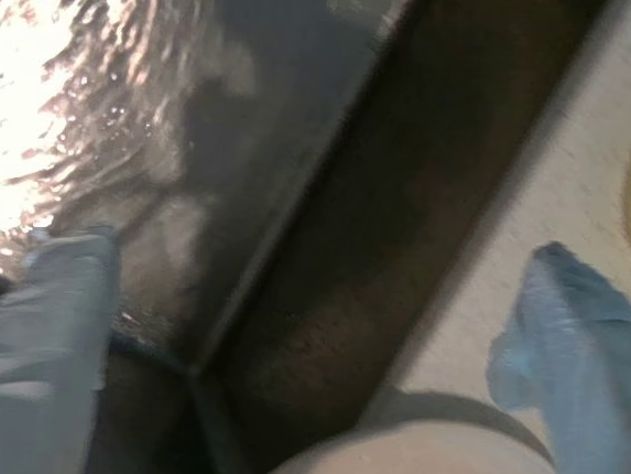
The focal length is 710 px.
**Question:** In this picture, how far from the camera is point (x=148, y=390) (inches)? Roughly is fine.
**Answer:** Its depth is about 18 inches.

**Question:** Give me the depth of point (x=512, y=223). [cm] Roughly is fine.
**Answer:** The camera is 33 centimeters from point (x=512, y=223).

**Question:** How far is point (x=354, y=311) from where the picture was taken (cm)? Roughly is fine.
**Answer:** 39 centimeters, roughly.

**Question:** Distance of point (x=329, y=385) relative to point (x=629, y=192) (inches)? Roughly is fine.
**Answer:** Best guess: 7 inches.

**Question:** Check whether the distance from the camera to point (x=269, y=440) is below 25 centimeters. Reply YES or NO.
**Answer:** NO

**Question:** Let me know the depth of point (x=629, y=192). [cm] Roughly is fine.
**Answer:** Around 33 centimeters.

